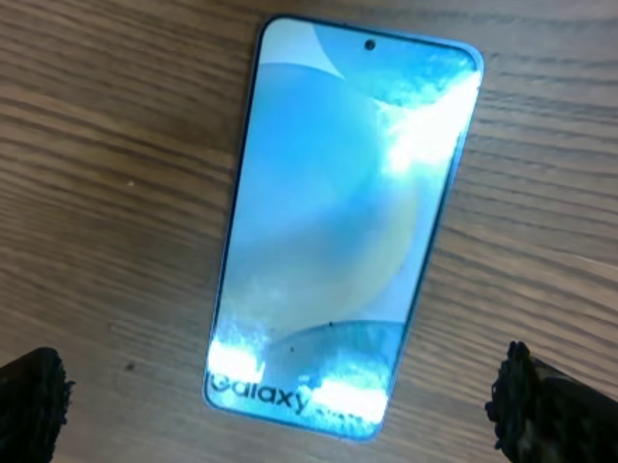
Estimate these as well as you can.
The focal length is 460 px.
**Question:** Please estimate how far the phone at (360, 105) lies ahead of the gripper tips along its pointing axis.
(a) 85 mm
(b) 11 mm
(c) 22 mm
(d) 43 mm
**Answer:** a

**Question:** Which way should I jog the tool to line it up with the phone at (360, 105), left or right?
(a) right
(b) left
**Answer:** a

